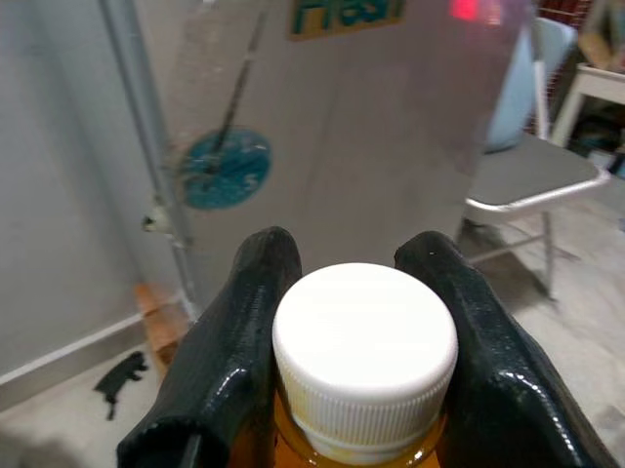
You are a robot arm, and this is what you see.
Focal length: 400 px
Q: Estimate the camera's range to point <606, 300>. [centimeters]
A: 111.1
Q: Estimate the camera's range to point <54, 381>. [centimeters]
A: 89.8
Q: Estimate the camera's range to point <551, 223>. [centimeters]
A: 104.8
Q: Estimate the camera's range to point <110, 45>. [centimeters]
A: 23.4
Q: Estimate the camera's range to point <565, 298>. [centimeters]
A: 111.3
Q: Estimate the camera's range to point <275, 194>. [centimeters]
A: 34.3
